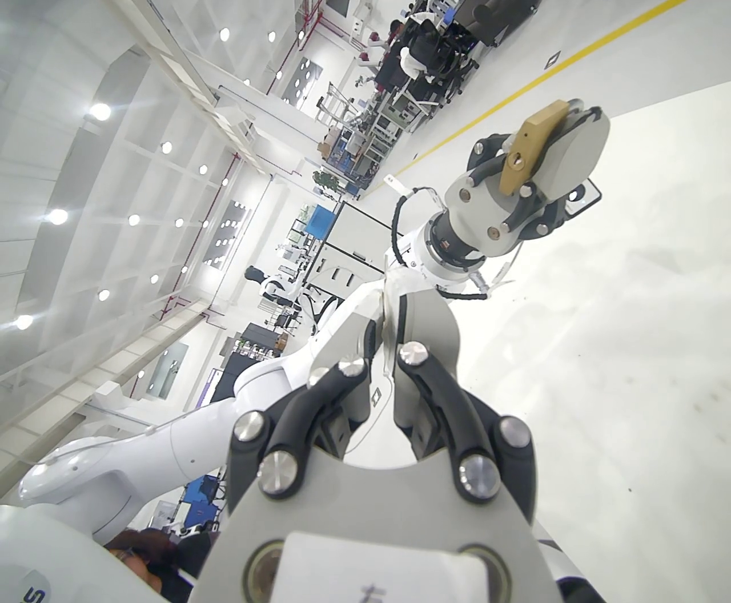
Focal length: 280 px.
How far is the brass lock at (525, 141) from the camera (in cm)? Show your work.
Physical span ~ 1.7 cm
Edge pixels: (515, 136), (542, 151)
Span in pixels = sqrt((542 - 515)**2 + (151 - 136)**2) = 31 px
Depth = focal length * physical span / span in pixels = 280 * 1.7 / 31 = 15.4 cm
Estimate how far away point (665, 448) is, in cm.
23.3
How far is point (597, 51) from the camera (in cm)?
154.4
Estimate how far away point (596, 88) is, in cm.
144.0
